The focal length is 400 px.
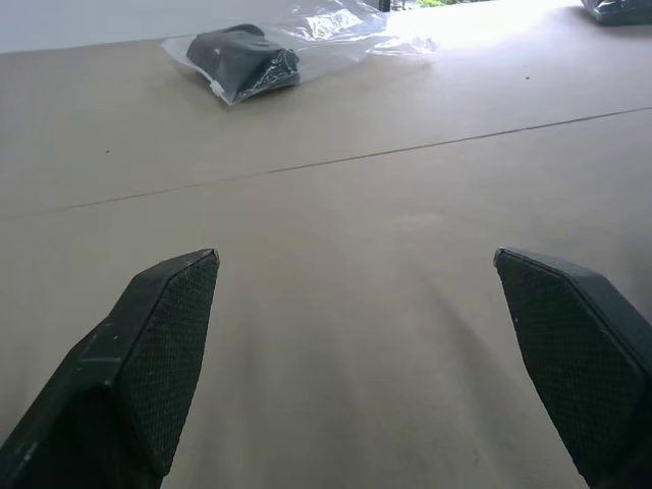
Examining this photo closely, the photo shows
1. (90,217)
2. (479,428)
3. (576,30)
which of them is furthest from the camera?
(576,30)

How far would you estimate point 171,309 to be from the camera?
7.3cm

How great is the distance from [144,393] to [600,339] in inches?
2.85

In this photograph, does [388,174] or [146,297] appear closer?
[146,297]

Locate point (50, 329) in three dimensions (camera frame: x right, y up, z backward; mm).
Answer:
(-108, -33, -157)

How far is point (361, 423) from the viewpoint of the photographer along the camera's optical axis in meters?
0.123

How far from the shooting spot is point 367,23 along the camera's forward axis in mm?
413

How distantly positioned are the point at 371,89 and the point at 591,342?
31.1 centimetres

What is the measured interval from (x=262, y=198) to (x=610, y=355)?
18.5cm

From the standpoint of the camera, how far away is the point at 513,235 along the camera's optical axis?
188 millimetres

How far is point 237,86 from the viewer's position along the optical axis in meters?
0.314

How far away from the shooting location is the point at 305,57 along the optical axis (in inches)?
14.23

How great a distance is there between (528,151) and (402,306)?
0.511ft

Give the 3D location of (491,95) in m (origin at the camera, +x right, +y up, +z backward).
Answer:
(0.133, 0.120, -0.319)

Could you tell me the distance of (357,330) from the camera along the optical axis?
0.149 metres

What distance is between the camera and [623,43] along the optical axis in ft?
1.322

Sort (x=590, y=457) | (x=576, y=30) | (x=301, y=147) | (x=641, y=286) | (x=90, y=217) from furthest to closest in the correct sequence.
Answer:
(x=576, y=30), (x=301, y=147), (x=90, y=217), (x=641, y=286), (x=590, y=457)

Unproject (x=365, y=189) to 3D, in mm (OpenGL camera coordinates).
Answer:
(23, 31, -224)

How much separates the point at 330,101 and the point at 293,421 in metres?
0.265

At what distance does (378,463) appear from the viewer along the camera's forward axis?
0.372 feet

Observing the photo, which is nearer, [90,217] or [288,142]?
[90,217]

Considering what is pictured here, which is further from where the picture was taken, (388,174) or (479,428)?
(388,174)

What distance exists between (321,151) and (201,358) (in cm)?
19.3
